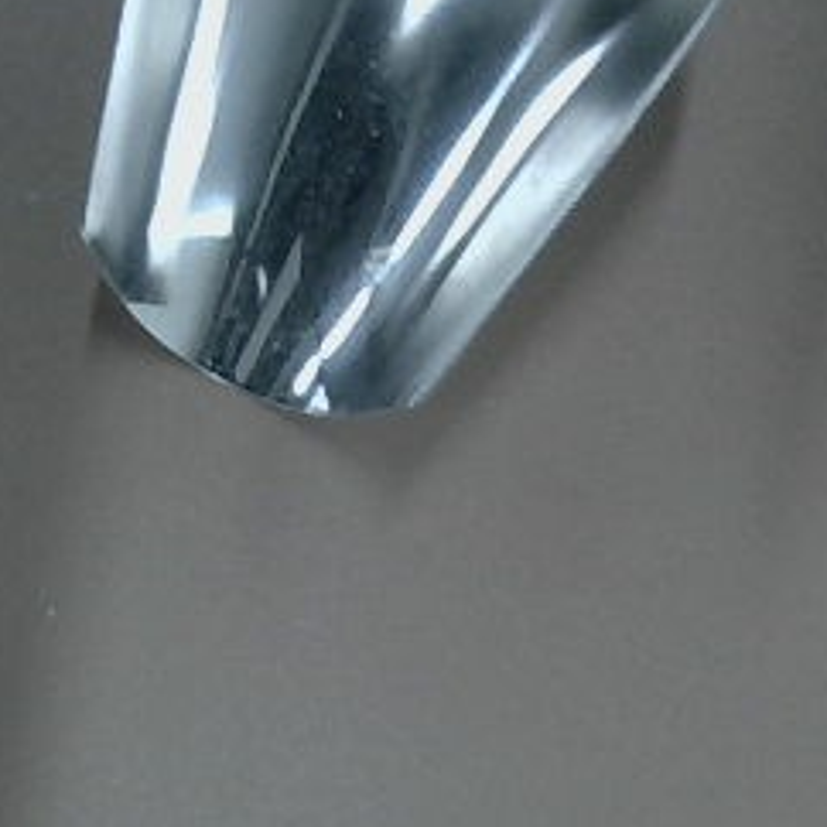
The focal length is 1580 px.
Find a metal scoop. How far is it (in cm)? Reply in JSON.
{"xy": [398, 29], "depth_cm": 27.3}
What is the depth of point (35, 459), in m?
0.308
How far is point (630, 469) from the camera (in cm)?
30.5
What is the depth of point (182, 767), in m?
0.315
